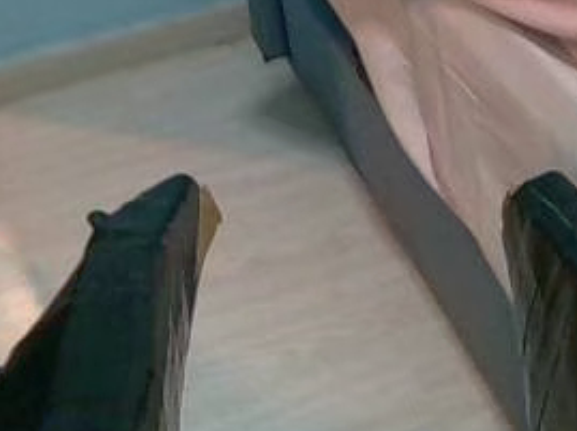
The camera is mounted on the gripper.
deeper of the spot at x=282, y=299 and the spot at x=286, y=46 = the spot at x=286, y=46
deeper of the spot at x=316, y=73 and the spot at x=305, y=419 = the spot at x=316, y=73
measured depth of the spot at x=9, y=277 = 101.2 cm
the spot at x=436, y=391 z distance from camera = 89.9 cm
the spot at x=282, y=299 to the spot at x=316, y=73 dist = 28.9 cm
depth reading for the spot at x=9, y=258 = 103.2 cm
